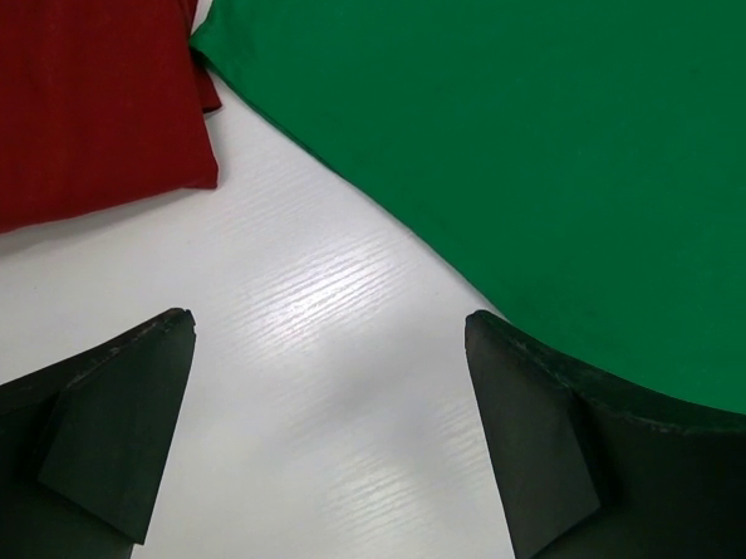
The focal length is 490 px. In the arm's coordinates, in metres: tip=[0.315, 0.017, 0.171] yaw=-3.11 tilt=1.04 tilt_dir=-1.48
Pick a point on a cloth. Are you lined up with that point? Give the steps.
Cloth: pixel (540, 112)
Where the gripper would land if it went straight down: (365, 327)
Offset right in the image: about 0.113 m
Offset up in the image: about 0.134 m
Image right, in the arm's axes = (cos(yaw), sin(yaw)) = (cos(-3.11), sin(-3.11)) = (-1.000, -0.032)
Image up, in the arm's axes = (-sin(yaw), cos(yaw)) = (0.032, -1.000)
Move = offset right * image right + offset up * image up = 0.113 * (-1.000, -0.032) + 0.134 * (0.032, -1.000) = (-0.109, -0.138) m
New position = tip + move = (0.315, 0.017) + (-0.109, -0.138) = (0.206, -0.121) m
Length of the move = sqrt((-0.109)^2 + (-0.138)^2) = 0.176 m
Lined up (within 0.02 m)? 0.176 >= 0.02, so no
